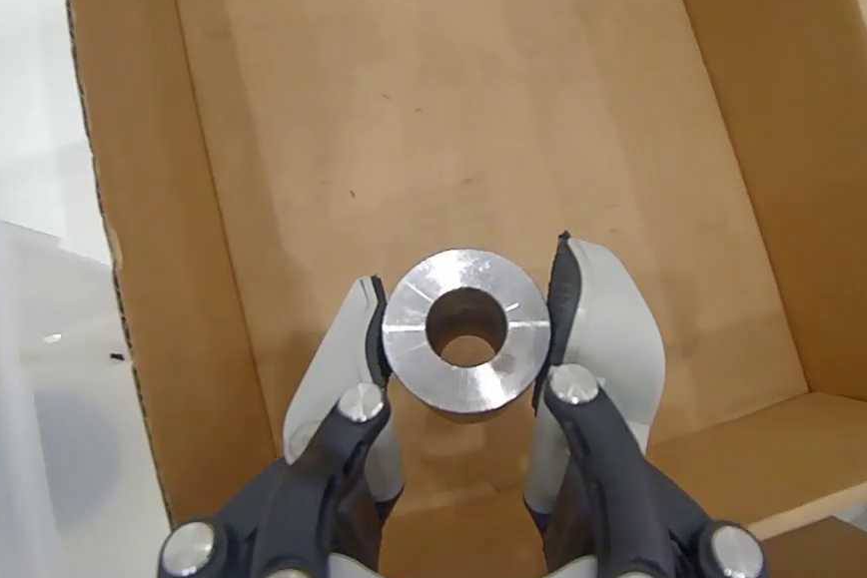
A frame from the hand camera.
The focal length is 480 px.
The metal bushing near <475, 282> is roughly 3.7cm across.
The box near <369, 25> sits 18.5cm from the camera.
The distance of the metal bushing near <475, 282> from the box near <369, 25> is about 13.1cm.
